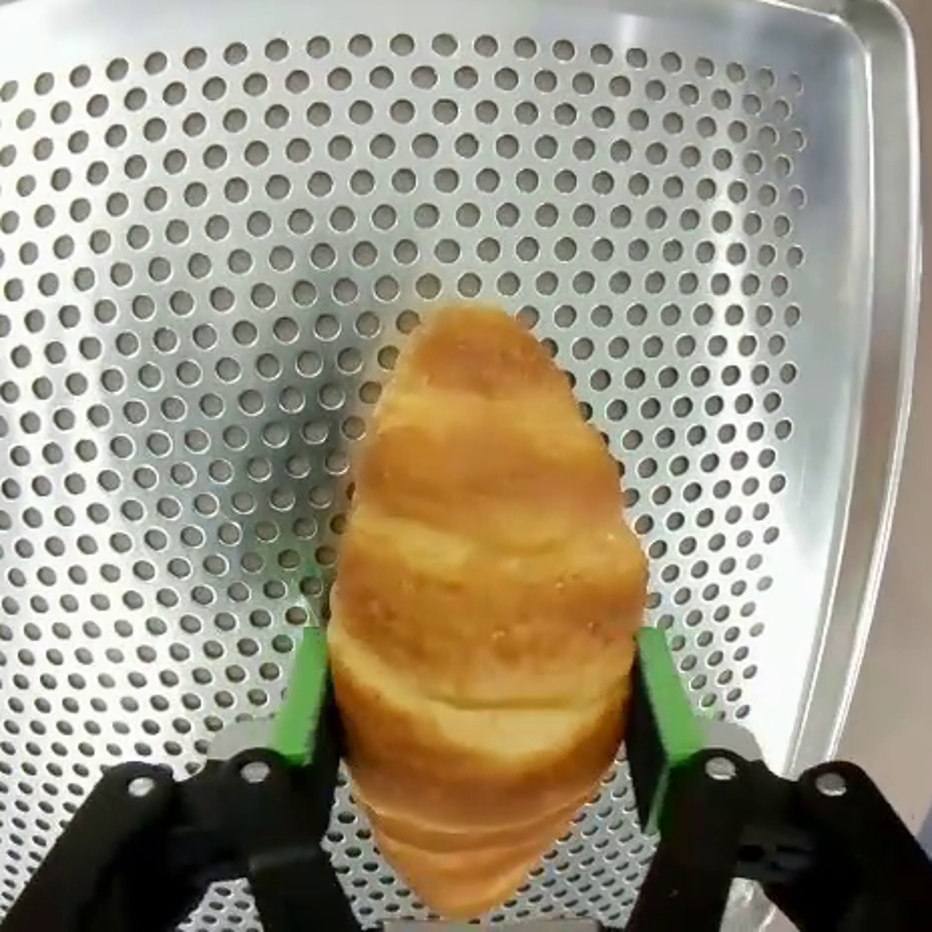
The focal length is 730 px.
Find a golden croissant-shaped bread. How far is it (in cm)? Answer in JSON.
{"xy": [491, 589], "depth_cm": 11.0}
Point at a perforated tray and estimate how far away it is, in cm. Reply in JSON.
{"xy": [155, 213], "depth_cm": 12.5}
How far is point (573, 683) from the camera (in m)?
0.114
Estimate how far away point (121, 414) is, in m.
0.135
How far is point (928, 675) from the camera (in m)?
0.210
